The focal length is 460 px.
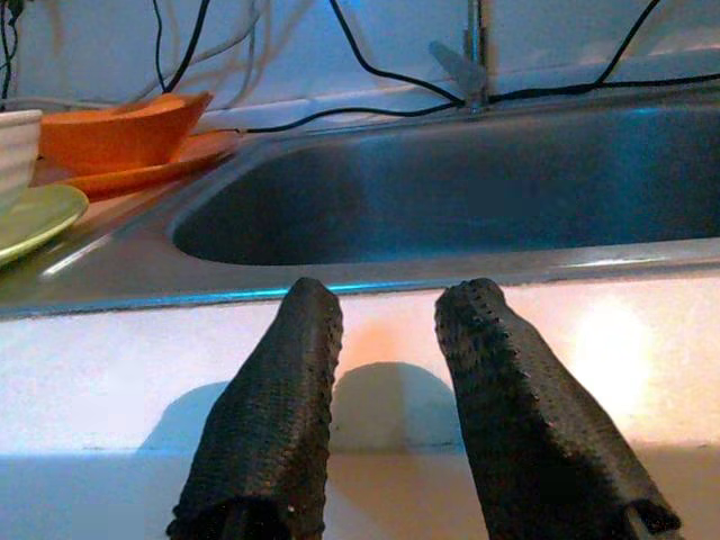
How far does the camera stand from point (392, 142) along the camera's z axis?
495 mm

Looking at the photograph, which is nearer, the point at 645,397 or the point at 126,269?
the point at 645,397

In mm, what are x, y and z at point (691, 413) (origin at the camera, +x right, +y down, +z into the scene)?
(70, 31, 94)

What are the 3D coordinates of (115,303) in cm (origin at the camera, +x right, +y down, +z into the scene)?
(-9.1, 1.5, 16.8)

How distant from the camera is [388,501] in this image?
9.6cm

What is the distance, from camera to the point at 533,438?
0.063 metres

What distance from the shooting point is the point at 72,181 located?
0.359 m

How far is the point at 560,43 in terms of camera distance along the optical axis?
51.6 centimetres

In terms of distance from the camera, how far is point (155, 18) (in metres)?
0.535

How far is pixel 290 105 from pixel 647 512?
0.587 m

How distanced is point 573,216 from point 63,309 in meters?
0.471

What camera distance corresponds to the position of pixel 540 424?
0.062m

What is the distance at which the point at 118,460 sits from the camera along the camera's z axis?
105mm

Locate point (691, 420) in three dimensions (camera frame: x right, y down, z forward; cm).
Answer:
(6.8, 3.2, 9.2)

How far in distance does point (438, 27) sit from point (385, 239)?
0.248 m

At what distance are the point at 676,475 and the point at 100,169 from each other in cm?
43.5

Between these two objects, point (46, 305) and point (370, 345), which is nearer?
point (370, 345)

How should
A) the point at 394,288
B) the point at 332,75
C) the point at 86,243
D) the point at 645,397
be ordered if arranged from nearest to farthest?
the point at 645,397 < the point at 394,288 < the point at 86,243 < the point at 332,75

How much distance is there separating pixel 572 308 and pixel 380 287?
0.196ft

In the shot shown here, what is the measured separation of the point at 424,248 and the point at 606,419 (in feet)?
1.514

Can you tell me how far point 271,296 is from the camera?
15.9 centimetres

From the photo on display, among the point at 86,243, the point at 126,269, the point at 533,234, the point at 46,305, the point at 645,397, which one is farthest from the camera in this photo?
the point at 533,234

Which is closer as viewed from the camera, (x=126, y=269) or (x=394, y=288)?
(x=394, y=288)
